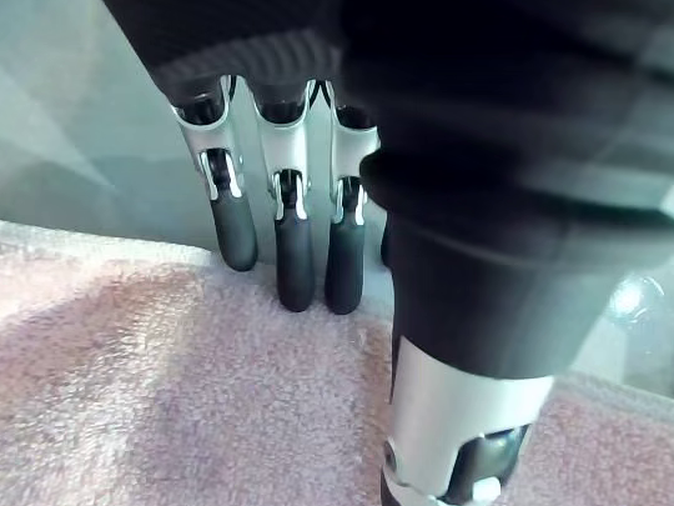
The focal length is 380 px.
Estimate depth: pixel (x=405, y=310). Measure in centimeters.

6.7 centimeters

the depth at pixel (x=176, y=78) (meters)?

0.084 meters

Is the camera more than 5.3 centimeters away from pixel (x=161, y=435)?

yes

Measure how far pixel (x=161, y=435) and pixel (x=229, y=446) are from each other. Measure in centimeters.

2.2 centimeters

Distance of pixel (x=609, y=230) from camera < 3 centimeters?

no

